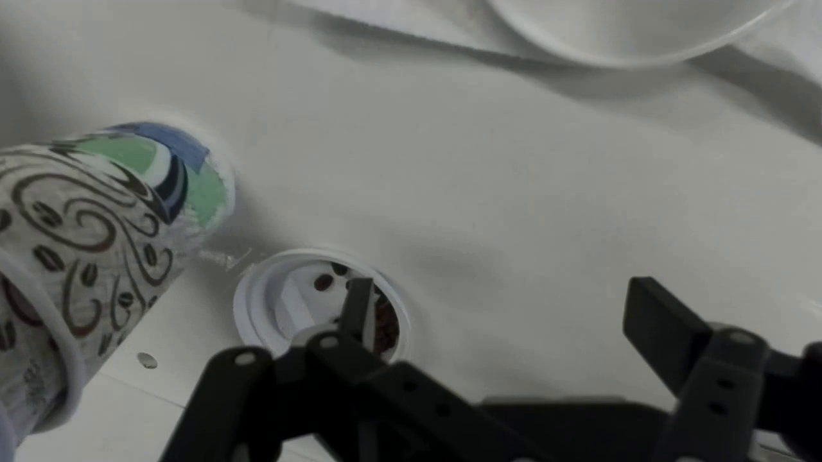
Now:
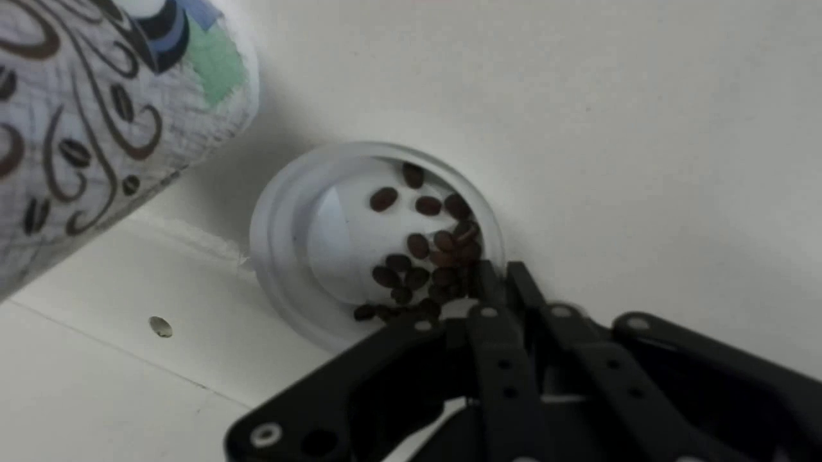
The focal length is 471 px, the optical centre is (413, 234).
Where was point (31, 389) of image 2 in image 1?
hidden
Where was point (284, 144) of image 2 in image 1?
[254, 234]
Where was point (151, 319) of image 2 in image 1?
[139, 355]
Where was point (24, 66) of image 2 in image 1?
[100, 257]
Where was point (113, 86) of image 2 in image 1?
[145, 246]
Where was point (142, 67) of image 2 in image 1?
[161, 224]
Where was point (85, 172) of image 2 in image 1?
[130, 308]
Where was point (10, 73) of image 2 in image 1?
[94, 266]
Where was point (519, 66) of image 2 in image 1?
[424, 197]
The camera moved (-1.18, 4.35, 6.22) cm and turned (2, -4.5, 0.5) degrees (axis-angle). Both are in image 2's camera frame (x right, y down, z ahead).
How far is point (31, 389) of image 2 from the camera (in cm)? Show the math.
Same point in image 1: hidden, so can't triangulate
Depth by eye ≈ 30.5 cm
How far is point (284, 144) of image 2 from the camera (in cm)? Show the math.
Same point in image 1: (254, 234)
Lens distortion: small
Without the rotation = (254, 234) rotated by (-2, 4.5, -0.5) degrees = (294, 251)
Disparity in y = 251 − 144 = 107 px
Pixels from centre = 251 − 234 = 17 px
Depth = (focal length × move down − pixels from centre × move ahead) / disparity = (471 × 4.35 − 17 × 6.22) / 107 = (2048.85 − 105.74) / 107 = 1943.11 / 107 = 18.2 cm
